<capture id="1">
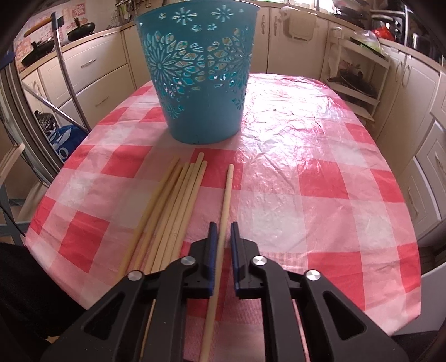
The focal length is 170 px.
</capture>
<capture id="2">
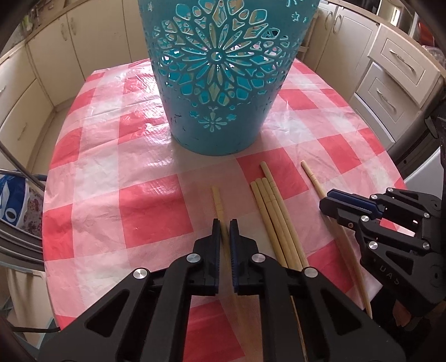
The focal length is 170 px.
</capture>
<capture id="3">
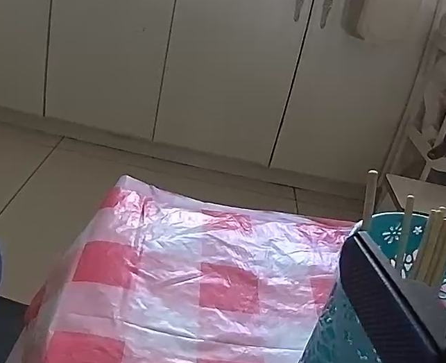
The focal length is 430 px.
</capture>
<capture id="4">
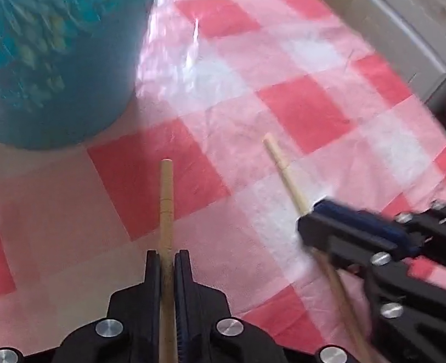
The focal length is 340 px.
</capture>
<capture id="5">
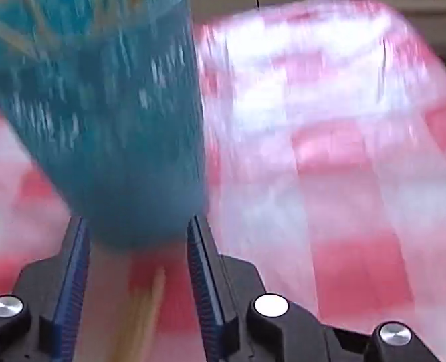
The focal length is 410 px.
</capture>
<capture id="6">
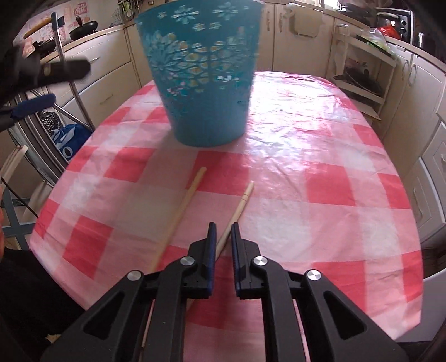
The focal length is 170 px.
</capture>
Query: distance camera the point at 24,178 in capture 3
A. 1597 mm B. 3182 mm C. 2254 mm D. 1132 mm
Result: D
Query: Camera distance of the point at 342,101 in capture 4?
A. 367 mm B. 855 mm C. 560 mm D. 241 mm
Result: D
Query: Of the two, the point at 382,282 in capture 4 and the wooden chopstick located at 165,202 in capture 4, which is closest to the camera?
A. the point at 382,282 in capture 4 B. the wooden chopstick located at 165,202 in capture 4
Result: A
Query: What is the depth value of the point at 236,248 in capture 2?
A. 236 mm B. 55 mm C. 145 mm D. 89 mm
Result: D
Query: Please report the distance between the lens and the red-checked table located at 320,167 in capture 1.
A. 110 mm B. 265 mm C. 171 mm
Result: C
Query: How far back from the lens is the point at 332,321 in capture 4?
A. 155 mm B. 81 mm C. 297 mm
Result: A
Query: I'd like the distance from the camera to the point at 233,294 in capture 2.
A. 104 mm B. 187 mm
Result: A
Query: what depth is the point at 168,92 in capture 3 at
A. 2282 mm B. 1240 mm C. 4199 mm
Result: B
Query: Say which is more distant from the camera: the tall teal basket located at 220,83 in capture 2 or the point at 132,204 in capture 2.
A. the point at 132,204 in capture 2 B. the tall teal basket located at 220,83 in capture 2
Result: A
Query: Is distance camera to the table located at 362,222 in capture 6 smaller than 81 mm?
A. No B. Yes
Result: A
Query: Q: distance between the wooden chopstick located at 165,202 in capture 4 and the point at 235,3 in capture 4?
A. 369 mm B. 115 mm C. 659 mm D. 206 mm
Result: D
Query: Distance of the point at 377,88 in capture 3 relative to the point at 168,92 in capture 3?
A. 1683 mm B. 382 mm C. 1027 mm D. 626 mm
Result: D
